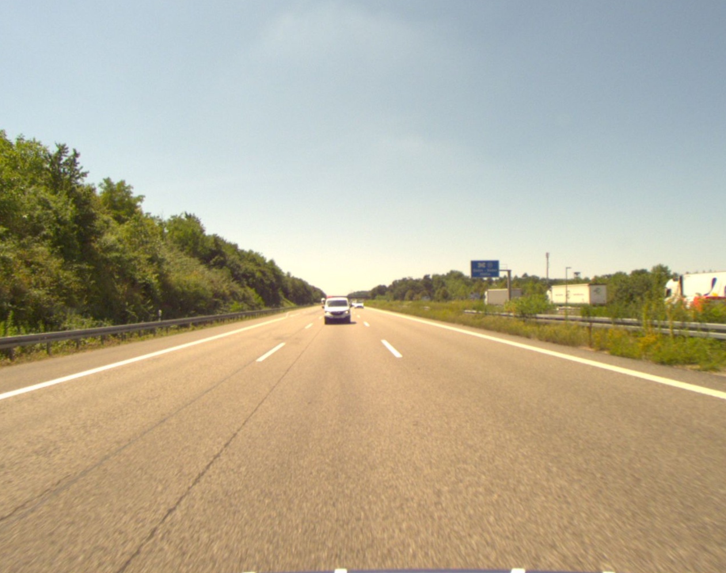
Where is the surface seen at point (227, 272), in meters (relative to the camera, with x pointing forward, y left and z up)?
(60.55, 15.93, 1.51)

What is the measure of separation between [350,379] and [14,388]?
711cm

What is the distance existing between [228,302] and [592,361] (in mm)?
47046

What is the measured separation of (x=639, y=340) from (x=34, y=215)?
26399 millimetres

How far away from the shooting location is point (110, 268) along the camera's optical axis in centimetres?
2888

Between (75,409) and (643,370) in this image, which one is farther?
(643,370)

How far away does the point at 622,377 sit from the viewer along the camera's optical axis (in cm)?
1024

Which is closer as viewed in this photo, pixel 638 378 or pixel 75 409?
pixel 75 409

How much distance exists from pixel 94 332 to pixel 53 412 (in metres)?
12.5

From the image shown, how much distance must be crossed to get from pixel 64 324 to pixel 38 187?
15.3 meters

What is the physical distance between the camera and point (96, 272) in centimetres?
2695

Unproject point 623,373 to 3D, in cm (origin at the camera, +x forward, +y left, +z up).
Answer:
(1069, -521, -177)

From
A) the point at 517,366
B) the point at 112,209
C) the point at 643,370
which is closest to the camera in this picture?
the point at 643,370

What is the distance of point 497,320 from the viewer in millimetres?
24695

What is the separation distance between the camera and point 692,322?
39.8 feet

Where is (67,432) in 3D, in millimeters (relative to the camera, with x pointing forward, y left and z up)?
(6873, 4030, -1989)

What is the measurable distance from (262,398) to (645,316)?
10.0 meters

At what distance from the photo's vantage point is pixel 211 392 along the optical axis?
32.0ft

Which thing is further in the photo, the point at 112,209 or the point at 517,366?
the point at 112,209

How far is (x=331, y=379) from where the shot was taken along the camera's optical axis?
35.5ft

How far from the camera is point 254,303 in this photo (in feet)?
225

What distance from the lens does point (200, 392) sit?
32.4 feet

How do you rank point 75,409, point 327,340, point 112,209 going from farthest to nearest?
point 112,209 → point 327,340 → point 75,409
